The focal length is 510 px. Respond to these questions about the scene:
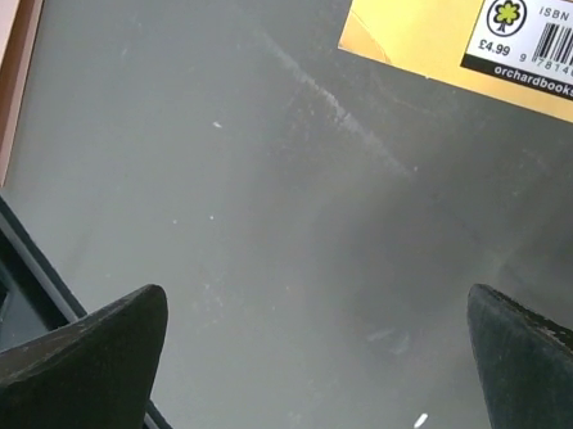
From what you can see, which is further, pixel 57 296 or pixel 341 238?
pixel 57 296

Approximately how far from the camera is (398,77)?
0.167m

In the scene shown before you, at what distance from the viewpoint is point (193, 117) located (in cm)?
22.1

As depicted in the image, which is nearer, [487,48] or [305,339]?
[487,48]

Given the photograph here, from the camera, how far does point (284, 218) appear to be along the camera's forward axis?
0.661 feet

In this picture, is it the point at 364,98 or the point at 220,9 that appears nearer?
the point at 364,98

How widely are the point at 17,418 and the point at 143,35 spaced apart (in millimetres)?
189

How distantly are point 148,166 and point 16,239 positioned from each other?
13.9cm

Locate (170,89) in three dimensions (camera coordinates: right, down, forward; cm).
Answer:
(-5.0, -5.5, 22.7)

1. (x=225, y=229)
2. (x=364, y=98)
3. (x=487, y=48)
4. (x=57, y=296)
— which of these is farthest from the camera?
(x=57, y=296)

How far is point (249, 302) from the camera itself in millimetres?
219

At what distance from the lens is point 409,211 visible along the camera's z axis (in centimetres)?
17.1

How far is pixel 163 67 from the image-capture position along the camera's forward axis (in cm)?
22.7

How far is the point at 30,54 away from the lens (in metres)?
0.279

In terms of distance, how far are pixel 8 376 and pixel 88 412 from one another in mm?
23

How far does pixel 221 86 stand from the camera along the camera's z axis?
21.0 centimetres

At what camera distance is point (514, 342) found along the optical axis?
0.359 ft

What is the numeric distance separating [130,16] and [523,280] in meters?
0.199

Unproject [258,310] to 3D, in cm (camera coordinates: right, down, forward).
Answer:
(-1.1, 4.1, 21.6)

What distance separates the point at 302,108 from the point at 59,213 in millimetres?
169

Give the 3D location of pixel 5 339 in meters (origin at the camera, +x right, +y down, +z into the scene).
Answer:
(-0.182, 0.082, 0.339)

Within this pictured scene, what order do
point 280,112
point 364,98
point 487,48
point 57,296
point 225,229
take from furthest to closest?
point 57,296
point 225,229
point 280,112
point 364,98
point 487,48

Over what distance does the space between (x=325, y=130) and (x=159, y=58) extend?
0.090 meters
